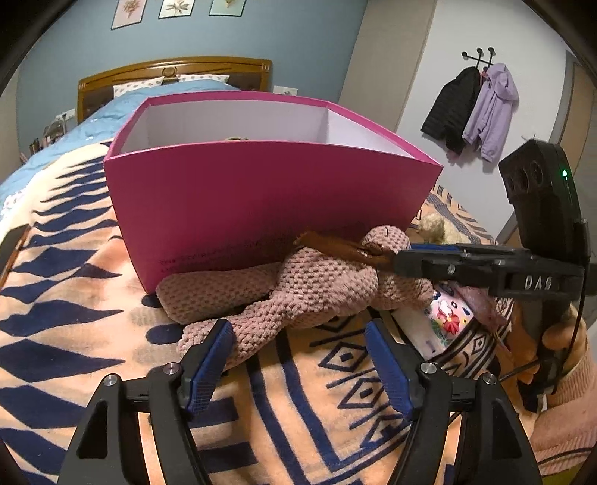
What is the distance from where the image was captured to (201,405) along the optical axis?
0.212 feet

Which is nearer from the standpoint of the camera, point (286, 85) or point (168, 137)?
point (168, 137)

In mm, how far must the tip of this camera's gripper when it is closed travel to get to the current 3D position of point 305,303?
12

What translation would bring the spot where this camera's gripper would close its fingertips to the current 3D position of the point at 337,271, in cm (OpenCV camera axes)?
(2.3, -3.0, 0.4)

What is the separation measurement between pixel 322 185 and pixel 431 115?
5.545 feet

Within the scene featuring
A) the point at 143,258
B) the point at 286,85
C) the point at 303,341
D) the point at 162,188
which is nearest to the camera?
the point at 162,188

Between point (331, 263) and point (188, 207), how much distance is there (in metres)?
0.089

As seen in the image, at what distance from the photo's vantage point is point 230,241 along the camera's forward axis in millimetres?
145

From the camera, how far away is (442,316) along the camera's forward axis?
6.29 inches

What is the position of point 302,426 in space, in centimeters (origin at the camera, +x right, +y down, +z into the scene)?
(0.1, 9.5, 10.9)

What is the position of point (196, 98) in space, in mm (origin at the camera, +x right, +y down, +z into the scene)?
(-140, -223, 227)

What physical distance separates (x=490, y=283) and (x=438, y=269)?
0.034m

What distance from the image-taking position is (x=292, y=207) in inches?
5.85

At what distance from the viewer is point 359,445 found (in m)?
0.104

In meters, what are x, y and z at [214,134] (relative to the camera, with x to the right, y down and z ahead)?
(-0.125, -0.189, 0.282)

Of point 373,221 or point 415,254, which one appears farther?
point 373,221

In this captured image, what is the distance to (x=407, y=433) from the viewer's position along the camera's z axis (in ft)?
0.364

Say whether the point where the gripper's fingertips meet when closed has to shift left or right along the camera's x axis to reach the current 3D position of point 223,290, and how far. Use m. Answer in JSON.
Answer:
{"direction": "left", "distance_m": 0.045}

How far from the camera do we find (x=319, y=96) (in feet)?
6.324

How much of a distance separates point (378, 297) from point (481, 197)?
5.010 feet

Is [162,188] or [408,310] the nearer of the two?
[162,188]

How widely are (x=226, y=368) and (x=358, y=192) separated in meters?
0.152

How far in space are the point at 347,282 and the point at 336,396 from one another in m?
0.073

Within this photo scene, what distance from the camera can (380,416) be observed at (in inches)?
4.73

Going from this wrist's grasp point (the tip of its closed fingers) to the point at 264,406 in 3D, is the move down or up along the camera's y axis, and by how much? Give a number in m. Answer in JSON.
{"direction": "down", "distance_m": 0.049}

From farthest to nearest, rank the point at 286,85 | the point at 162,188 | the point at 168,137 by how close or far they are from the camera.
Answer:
the point at 286,85 > the point at 168,137 > the point at 162,188

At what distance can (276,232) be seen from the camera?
0.159 metres
